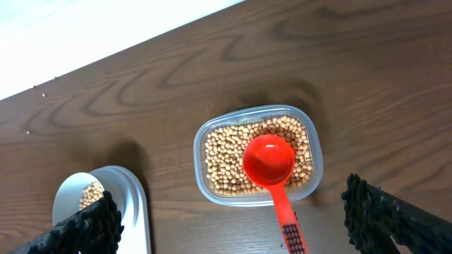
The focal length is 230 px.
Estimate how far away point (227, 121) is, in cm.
31.2
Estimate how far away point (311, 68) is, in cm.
35.4
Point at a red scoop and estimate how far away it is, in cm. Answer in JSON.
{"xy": [269, 156], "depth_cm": 29.8}
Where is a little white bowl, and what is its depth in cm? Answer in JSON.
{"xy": [66, 203], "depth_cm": 38.5}
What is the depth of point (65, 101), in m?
0.525
